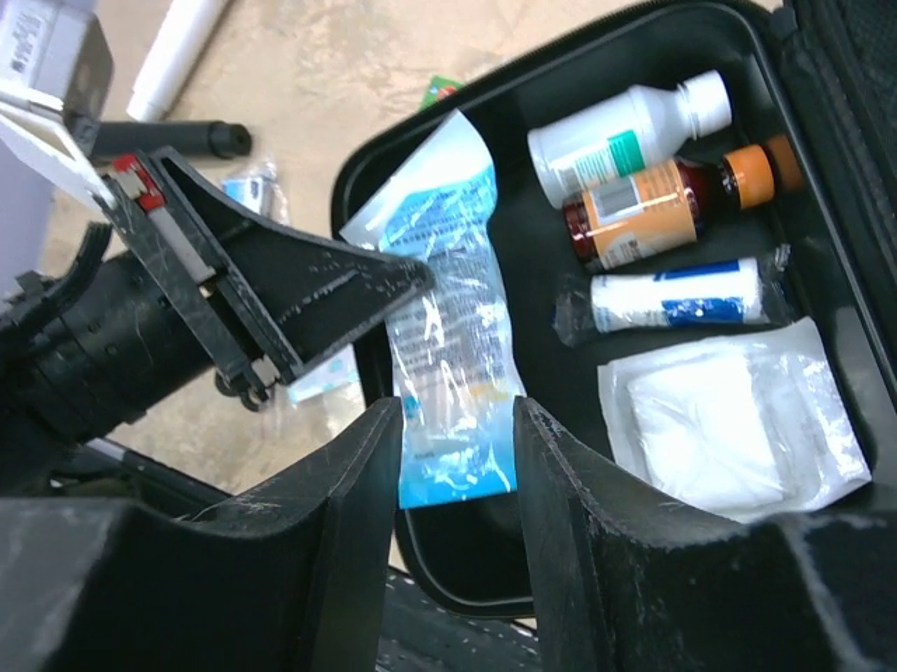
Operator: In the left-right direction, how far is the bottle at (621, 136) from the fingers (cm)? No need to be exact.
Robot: 8 right
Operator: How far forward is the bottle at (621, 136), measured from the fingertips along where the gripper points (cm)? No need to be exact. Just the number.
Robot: 18
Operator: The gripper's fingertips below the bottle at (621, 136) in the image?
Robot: yes
